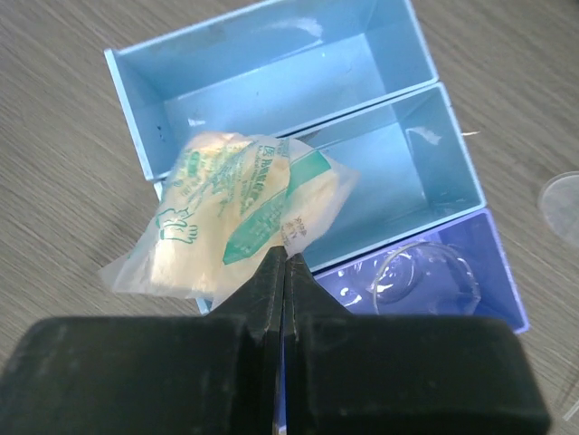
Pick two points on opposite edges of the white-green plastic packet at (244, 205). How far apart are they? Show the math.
Real size ≈ 8.5 cm
Edge pixels: (183, 297), (289, 139)
Size in pixels = √((289 - 183)² + (297 - 139)²) = 190 px
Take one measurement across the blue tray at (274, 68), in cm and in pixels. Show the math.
Real size ≈ 16.5 cm
Edge pixels: (126, 117), (416, 20)
Size in pixels = √((416 - 126)² + (117 - 20)²) = 306 px
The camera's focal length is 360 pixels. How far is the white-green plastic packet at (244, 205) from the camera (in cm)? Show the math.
Depth = focal length × real size / size in pixels = 360 × 8.5 / 190 = 16.1 cm
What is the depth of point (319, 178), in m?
0.152
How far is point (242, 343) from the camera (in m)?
0.041
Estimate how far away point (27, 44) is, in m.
0.258
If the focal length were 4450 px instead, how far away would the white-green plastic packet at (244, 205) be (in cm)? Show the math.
Depth = focal length × real size / size in pixels = 4450 × 8.5 / 190 = 199.1 cm
